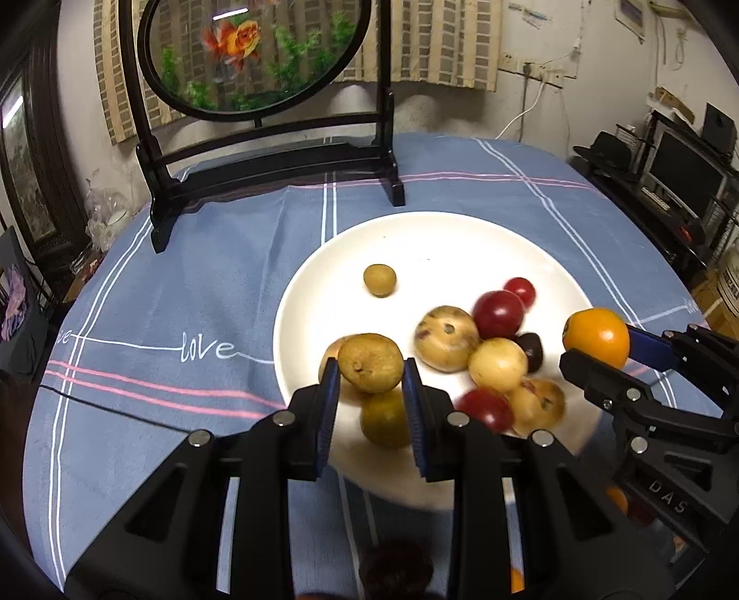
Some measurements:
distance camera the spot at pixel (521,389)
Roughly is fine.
15 centimetres, roughly.
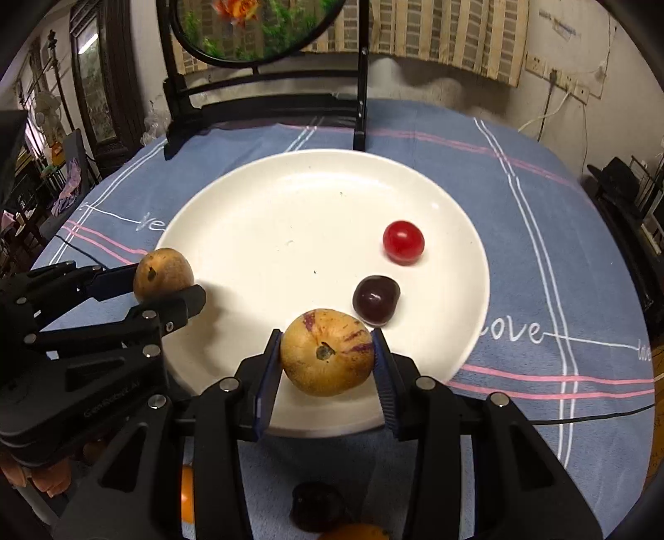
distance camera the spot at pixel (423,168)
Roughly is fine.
28 centimetres, roughly.
